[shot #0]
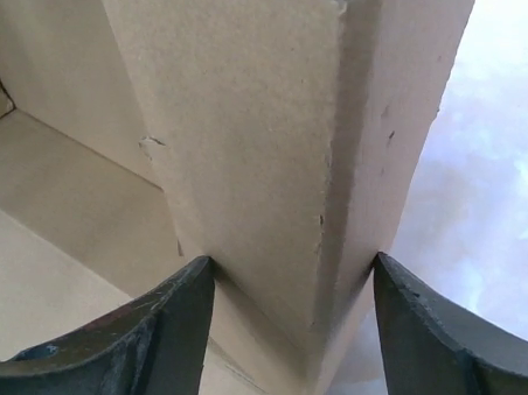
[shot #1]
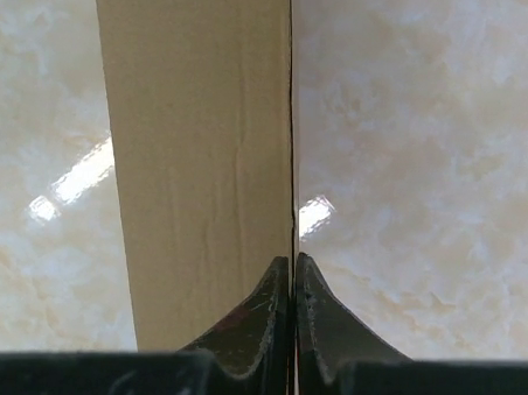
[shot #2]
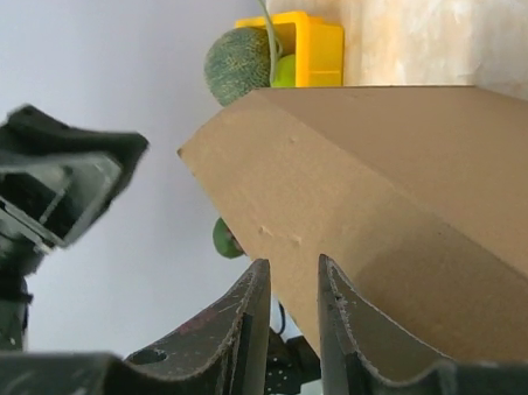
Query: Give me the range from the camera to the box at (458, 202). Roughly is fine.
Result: 158 mm
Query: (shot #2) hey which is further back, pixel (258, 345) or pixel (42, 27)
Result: pixel (42, 27)
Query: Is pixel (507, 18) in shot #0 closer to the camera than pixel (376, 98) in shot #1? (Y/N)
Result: Y
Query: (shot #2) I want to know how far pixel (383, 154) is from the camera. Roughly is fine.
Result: 193 mm
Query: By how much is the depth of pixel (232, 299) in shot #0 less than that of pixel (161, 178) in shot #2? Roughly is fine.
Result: 632 mm
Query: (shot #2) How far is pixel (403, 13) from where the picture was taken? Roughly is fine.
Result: 414 mm
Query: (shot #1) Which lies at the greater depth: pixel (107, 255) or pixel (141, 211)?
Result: pixel (107, 255)
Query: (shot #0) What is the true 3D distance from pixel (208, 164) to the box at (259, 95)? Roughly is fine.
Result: 34 mm
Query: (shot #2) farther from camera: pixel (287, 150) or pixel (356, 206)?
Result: pixel (287, 150)
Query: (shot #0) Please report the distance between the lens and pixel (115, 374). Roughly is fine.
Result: 71 mm
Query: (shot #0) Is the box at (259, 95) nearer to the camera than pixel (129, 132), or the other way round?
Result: the box at (259, 95)
